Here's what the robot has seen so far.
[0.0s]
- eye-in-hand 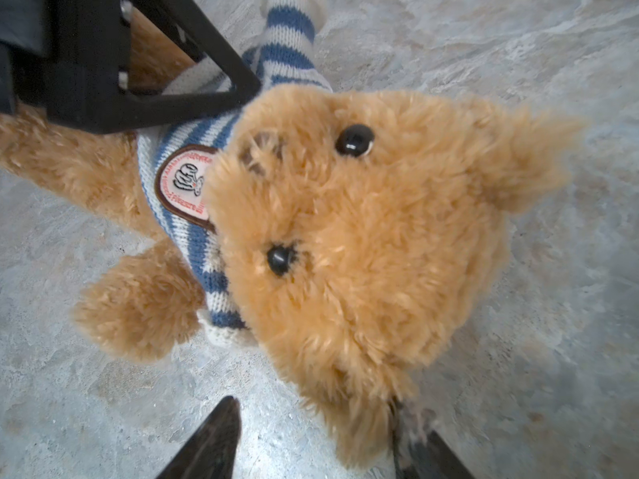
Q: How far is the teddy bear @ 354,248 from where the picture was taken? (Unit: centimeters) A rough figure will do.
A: 7 cm
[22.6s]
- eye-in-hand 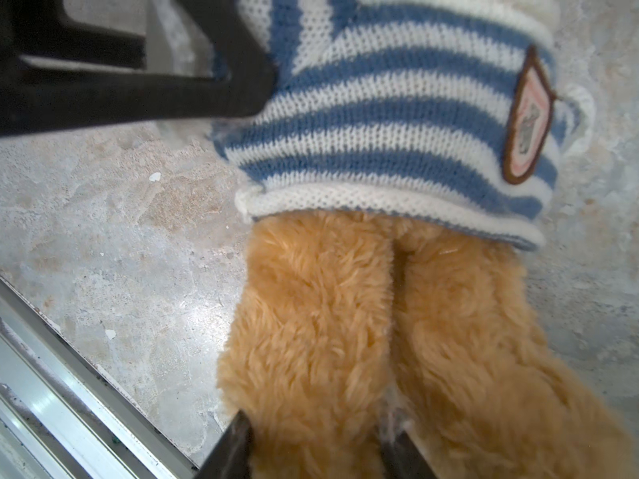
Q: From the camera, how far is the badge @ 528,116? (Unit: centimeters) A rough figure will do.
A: 10 cm
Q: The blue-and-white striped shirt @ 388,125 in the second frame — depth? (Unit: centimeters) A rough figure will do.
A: 9 cm
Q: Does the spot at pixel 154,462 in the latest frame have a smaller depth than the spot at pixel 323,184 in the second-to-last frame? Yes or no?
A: No
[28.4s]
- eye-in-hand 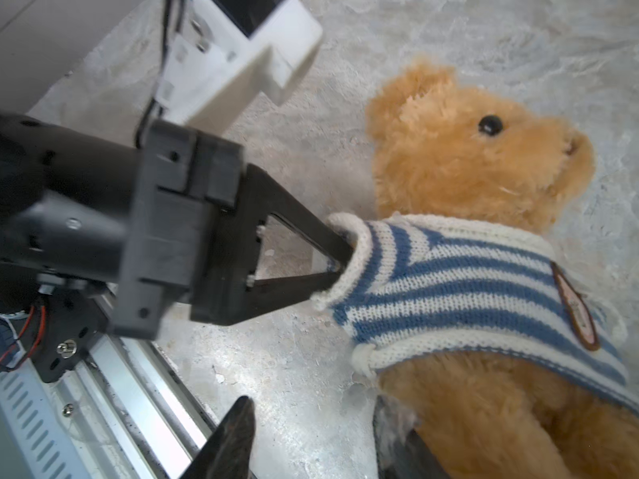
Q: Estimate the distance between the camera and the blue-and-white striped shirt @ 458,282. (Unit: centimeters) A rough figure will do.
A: 13 cm
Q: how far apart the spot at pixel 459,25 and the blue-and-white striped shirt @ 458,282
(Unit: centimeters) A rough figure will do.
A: 31 cm
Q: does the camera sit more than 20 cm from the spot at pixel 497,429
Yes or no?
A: No
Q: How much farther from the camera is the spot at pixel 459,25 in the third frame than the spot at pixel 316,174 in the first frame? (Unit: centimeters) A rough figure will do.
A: 23 cm
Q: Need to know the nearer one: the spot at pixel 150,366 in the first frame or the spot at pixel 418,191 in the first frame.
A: The spot at pixel 418,191 in the first frame
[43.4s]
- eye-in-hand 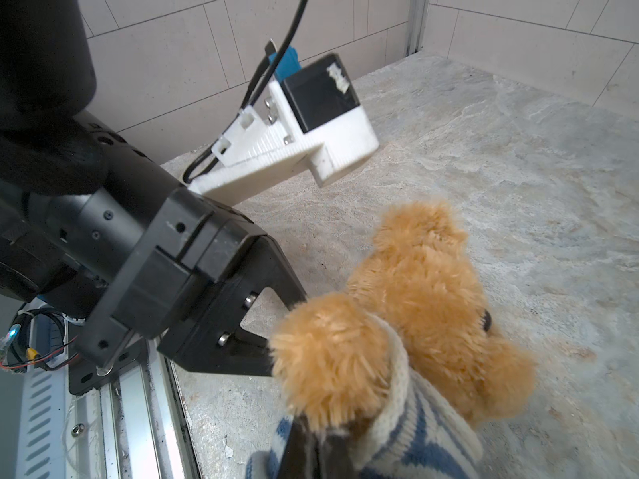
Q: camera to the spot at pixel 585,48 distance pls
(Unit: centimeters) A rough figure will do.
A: 48 cm
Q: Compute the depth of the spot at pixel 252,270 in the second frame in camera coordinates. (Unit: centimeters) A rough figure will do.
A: 9 cm
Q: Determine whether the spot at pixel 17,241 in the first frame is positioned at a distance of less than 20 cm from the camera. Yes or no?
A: No
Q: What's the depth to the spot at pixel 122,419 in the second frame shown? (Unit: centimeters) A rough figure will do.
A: 18 cm
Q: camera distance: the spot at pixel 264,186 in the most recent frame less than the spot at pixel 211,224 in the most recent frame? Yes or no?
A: No
